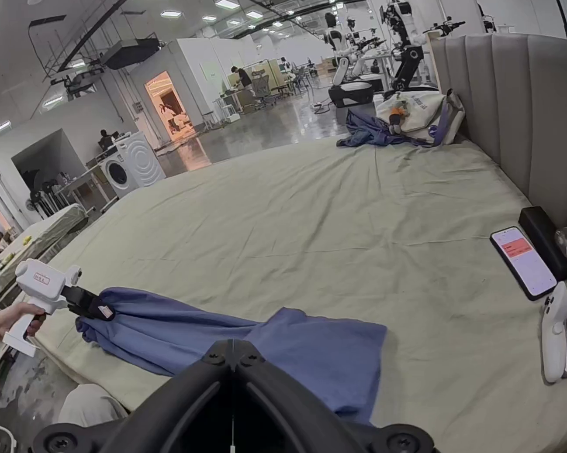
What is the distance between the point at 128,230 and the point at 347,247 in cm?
87.9

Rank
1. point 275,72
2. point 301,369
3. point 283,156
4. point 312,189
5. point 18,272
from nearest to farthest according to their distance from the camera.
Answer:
point 301,369, point 18,272, point 312,189, point 283,156, point 275,72

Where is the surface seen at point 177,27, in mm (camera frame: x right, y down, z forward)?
(-2811, -6192, 5521)

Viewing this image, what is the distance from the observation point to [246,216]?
0.682 m

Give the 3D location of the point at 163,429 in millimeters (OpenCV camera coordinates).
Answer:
(-29, 54, 45)

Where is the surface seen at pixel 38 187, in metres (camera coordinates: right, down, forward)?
(-6.635, -1.260, 4.463)

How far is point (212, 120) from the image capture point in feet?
21.250

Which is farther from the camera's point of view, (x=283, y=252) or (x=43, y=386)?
(x=43, y=386)

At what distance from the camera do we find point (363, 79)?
3.855 meters

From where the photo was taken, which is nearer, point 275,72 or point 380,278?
point 380,278

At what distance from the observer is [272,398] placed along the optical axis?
65 millimetres

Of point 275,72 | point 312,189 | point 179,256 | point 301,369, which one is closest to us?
point 301,369

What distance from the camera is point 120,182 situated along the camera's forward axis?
116.63 inches

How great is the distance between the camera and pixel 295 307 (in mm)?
388

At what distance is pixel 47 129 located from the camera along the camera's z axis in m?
4.434

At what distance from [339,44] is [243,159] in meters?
3.387

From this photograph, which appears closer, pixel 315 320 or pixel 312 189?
pixel 315 320

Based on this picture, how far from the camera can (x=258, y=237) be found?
1.901 feet

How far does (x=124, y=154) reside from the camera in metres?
2.721

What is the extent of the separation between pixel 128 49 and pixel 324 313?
7.909m

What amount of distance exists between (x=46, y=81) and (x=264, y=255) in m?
8.658

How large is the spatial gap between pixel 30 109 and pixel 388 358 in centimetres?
866.7

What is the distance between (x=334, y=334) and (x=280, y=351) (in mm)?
71
